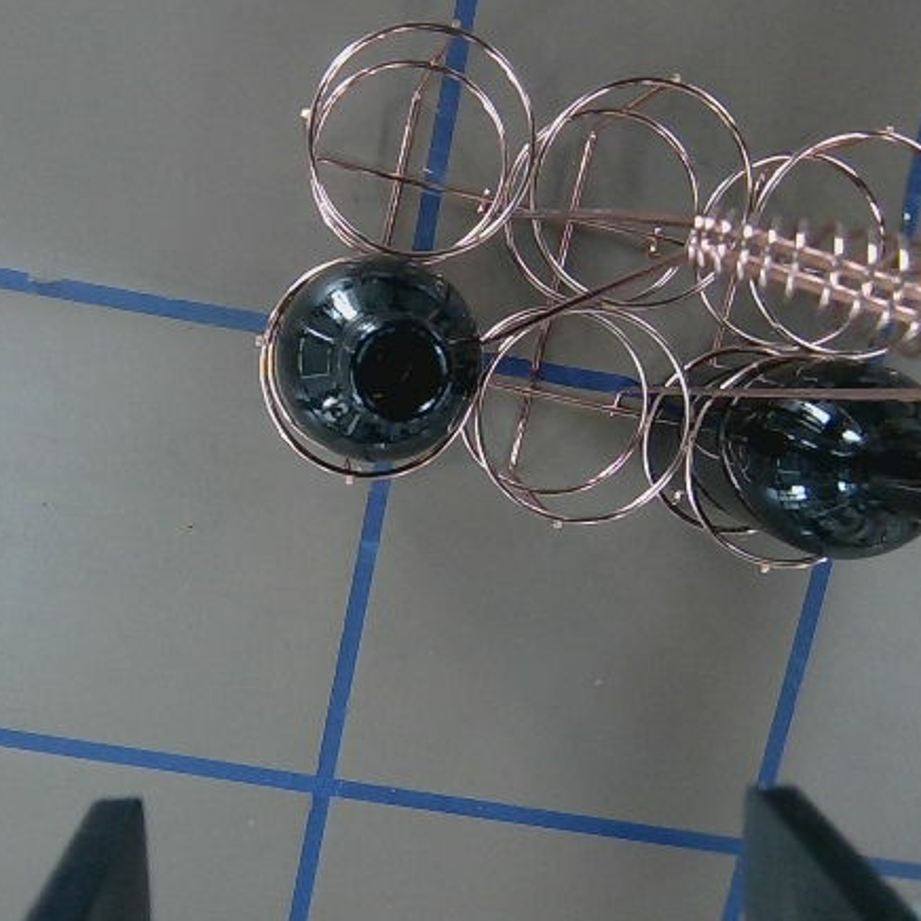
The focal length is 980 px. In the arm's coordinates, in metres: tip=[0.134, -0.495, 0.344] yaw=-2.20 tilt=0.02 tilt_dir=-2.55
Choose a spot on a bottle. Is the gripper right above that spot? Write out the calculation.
Bottle: pixel (377, 362)
Where the gripper would land: (378, 498)
Error right in the image ≈ -0.006 m
Error up in the image ≈ 0.072 m
Image right, in the arm's axes = (cos(yaw), sin(yaw)) = (cos(-2.20), sin(-2.20)) = (-0.589, -0.808)
Image up, in the arm's axes = (-sin(yaw), cos(yaw)) = (0.808, -0.589)
Move = error right × image right + error up × image up = -0.006 × (-0.589, -0.808) + 0.072 × (0.808, -0.589) = (0.062, -0.038) m
Goal = tip + move = (0.134, -0.495) + (0.062, -0.038) = (0.196, -0.533) m
Length of the move = √(0.062² + (-0.038)²) = 0.073 m
Lined up (within 0.02 m)? 0.073 ≥ 0.02, so no
